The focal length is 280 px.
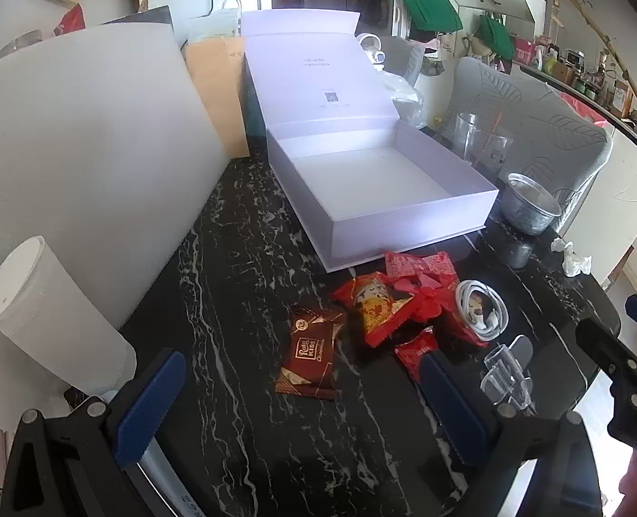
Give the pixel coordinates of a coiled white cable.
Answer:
(483, 310)

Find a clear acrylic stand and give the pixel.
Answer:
(506,376)

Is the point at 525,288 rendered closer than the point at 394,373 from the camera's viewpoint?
No

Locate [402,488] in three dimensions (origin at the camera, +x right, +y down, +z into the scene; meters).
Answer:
(0.059, 0.152, 0.133)

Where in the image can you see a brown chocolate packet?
[310,353]

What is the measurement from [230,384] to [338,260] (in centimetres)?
14.2

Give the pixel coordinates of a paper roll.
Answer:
(49, 319)

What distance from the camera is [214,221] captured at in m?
0.307

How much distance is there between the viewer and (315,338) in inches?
7.83

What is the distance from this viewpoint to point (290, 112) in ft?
1.200

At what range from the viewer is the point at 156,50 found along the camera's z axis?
21.3cm

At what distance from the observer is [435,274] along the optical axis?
0.251 m

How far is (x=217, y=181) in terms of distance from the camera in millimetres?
359

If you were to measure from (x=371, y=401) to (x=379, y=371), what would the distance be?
0.083ft

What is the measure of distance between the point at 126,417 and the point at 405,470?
0.569ft

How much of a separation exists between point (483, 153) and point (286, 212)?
266 mm

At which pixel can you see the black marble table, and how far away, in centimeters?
[245,428], 16.1 centimeters

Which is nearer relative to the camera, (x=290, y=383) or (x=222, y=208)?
(x=290, y=383)

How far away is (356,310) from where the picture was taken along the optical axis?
8.29 inches

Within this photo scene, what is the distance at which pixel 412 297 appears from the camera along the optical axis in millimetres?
195

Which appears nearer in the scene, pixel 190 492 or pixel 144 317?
pixel 190 492

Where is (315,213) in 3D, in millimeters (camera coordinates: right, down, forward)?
(-3, -41, 252)

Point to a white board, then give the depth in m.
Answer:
(81,155), 0.140 m
